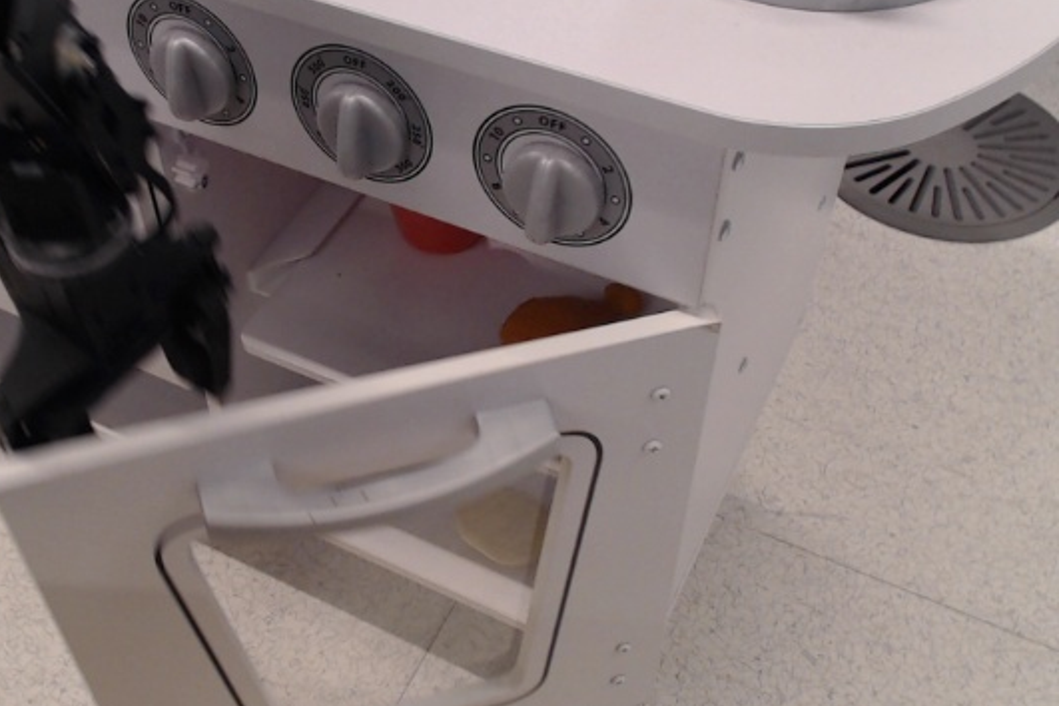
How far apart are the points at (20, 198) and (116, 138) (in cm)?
3.4
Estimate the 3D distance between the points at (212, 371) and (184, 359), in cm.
1.7
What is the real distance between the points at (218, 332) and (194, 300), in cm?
1.7
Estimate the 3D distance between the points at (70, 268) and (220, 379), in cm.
11.0
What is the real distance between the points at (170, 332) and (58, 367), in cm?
5.0
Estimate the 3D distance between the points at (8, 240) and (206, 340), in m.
0.090
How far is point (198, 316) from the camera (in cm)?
43.6
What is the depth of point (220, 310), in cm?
44.2
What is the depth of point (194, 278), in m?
0.438
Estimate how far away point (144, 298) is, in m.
0.409
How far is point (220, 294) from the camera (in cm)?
43.9
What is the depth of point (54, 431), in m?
0.401
